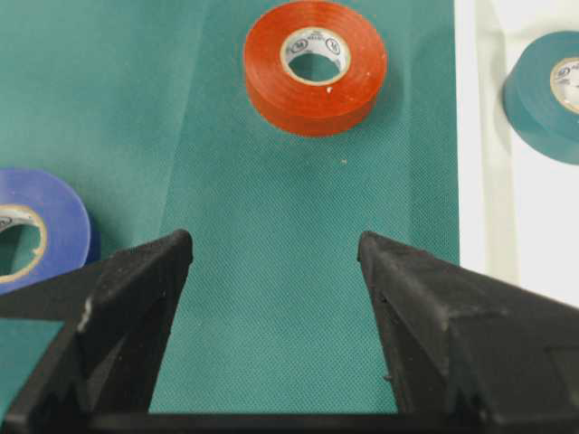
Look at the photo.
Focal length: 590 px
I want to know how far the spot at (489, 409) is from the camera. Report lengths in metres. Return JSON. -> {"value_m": 0.079}
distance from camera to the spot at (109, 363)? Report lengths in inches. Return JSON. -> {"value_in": 4.8}
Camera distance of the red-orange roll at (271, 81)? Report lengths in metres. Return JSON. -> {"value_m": 0.296}
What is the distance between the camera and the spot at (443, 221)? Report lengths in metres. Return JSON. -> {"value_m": 0.291}
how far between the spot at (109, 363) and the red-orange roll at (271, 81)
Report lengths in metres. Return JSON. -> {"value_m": 0.203}
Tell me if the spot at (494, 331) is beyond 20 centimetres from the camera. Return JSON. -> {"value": false}
